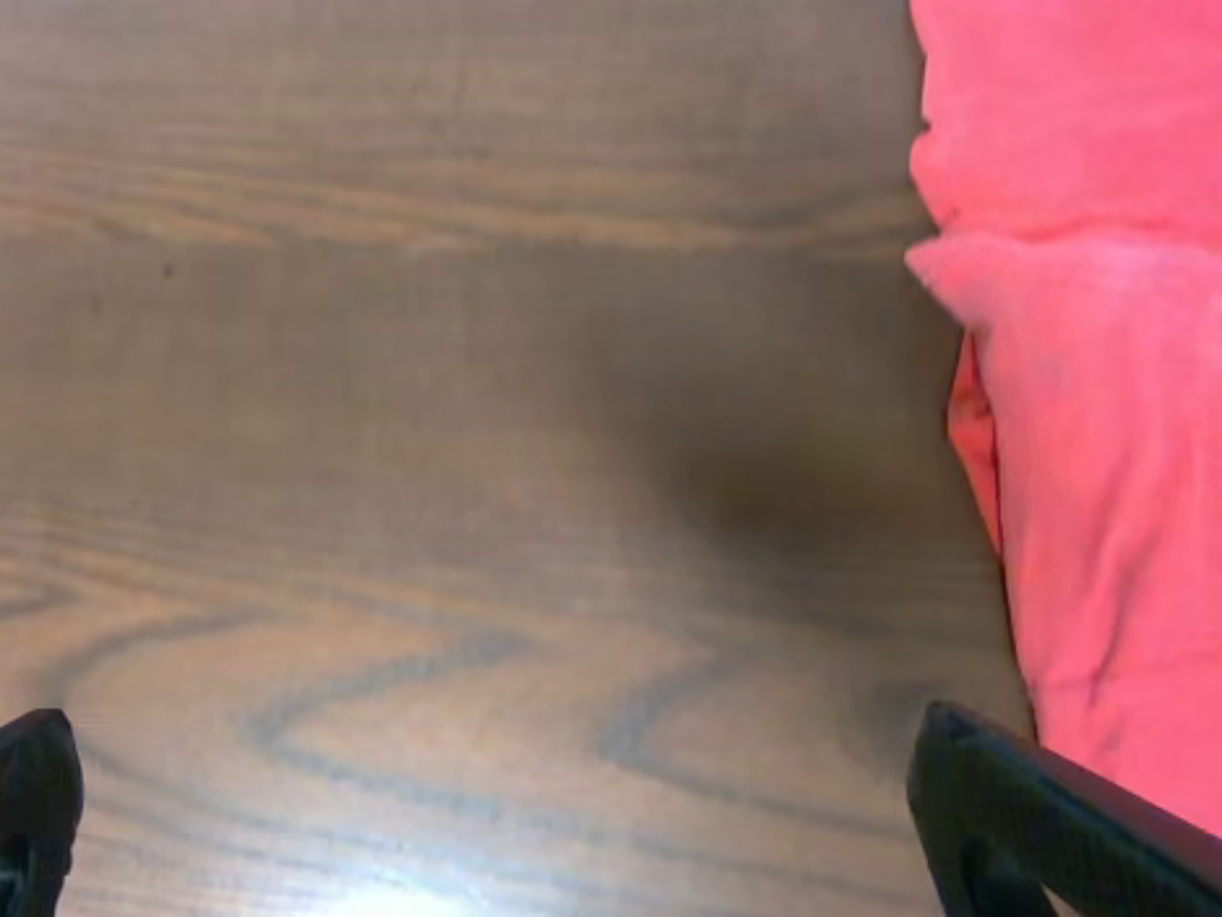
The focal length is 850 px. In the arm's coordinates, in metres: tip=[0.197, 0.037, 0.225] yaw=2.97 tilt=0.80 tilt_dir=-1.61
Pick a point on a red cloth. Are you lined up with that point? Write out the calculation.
Red cloth: at (1124, 147)
Going straight down, the gripper lands at: (574, 781)
Error right in the image ~ 0.241 m
Error up in the image ~ 0.253 m
Image right, in the arm's axes = (cos(yaw), sin(yaw)) = (cos(2.97), sin(2.97)) = (-0.985, 0.171)
Image up, in the arm's axes = (-sin(yaw), cos(yaw)) = (-0.171, -0.985)
Move = error right * image right + error up * image up = 0.241 * (-0.985, 0.171) + 0.253 * (-0.171, -0.985) = (-0.281, -0.208) m
Goal = tip + move = (0.197, 0.037) + (-0.281, -0.208) = (-0.084, -0.171) m
Distance to move = sqrt((-0.281)**2 + (-0.208)**2) = 0.350 m
Lined up (within 0.02 m)? 0.350 >= 0.02, so no
